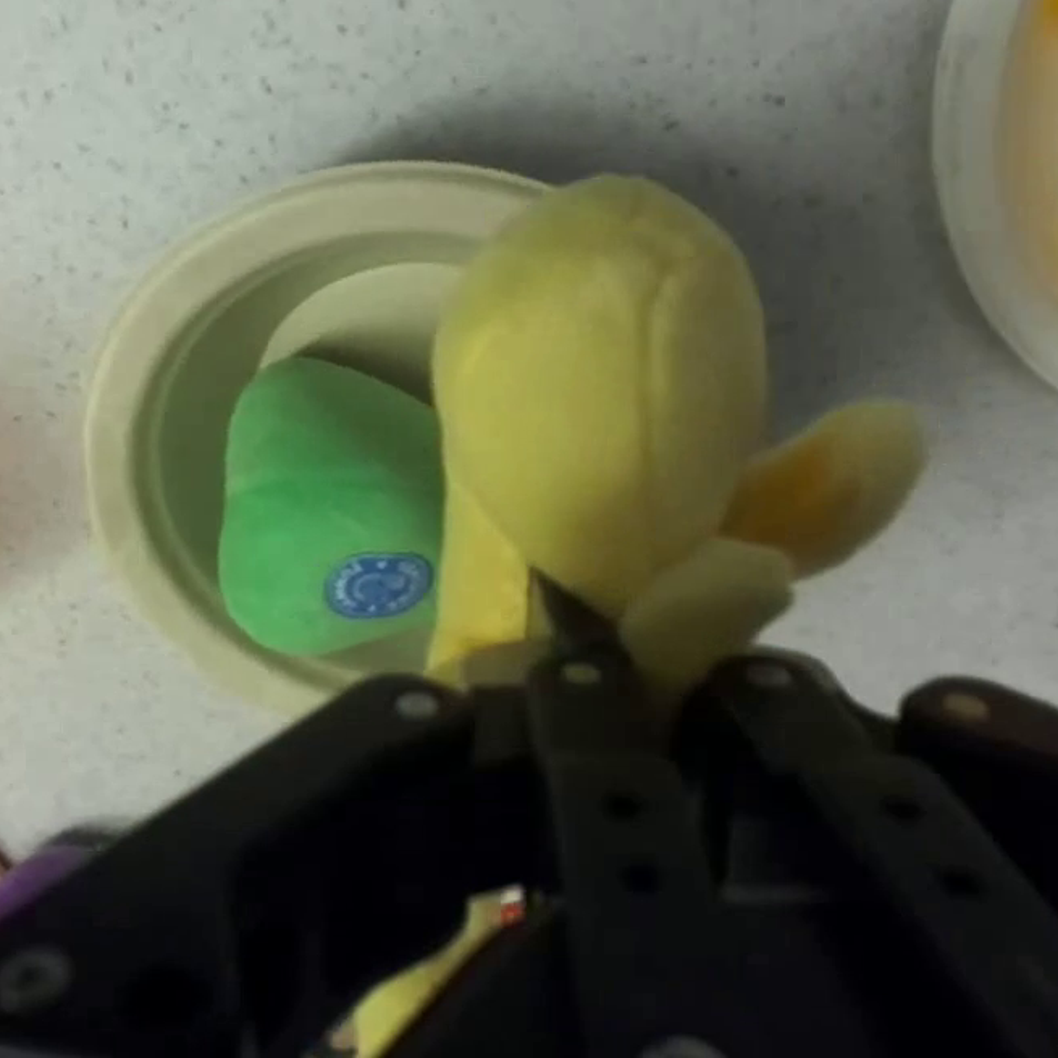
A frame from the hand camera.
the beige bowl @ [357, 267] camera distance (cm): 27
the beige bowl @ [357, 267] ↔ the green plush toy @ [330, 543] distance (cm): 7
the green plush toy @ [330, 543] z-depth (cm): 25
